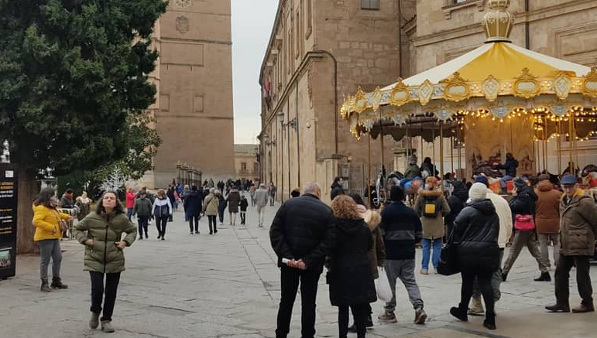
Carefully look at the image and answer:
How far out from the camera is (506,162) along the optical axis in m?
16.2

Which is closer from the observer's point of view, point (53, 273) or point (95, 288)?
point (95, 288)

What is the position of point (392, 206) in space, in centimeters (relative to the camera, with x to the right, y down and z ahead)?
(107, 43, 802)

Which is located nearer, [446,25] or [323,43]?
[446,25]

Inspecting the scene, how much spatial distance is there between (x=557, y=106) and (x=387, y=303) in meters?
8.79

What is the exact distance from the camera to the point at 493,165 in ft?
52.9

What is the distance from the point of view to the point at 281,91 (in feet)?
172

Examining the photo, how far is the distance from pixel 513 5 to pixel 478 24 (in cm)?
141

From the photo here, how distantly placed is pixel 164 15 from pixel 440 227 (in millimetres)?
56934

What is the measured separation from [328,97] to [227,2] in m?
37.8

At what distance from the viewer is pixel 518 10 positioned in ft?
75.1

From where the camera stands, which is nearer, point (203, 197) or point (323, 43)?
point (203, 197)

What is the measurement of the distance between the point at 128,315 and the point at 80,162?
22.2 feet

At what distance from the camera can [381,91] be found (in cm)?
1652

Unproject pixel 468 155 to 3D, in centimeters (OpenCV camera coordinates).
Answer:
(448, -37, 1860)

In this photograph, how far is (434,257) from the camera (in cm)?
1179

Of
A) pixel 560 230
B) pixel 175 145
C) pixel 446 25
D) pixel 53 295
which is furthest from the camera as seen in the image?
pixel 175 145

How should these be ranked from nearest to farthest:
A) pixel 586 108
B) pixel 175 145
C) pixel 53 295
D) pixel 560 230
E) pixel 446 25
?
pixel 560 230
pixel 53 295
pixel 586 108
pixel 446 25
pixel 175 145

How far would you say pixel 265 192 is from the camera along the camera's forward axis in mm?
26608

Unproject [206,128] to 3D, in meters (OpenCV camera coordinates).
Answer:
(-8.50, -3.79, 65.26)

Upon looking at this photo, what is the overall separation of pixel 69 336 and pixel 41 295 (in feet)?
10.1

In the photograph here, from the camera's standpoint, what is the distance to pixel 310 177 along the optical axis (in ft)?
115

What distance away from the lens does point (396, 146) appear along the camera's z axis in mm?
27539
